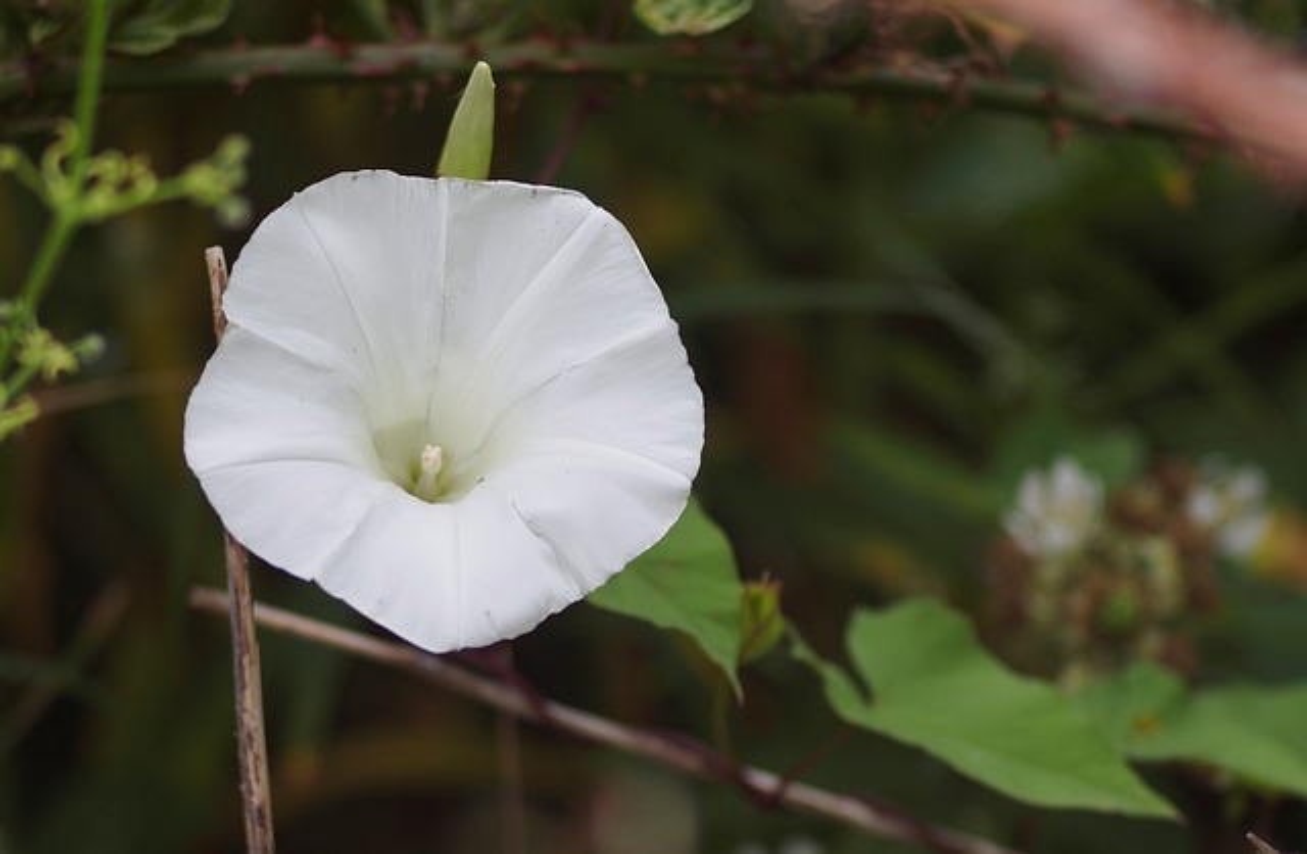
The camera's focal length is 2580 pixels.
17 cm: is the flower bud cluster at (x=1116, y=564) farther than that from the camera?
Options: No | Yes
Yes
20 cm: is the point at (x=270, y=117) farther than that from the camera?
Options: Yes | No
Yes
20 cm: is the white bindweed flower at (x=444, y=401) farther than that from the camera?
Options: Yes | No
Yes
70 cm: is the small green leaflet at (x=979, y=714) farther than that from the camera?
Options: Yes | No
No
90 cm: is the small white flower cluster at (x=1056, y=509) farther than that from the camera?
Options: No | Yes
No
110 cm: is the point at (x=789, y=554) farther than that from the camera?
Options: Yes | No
No
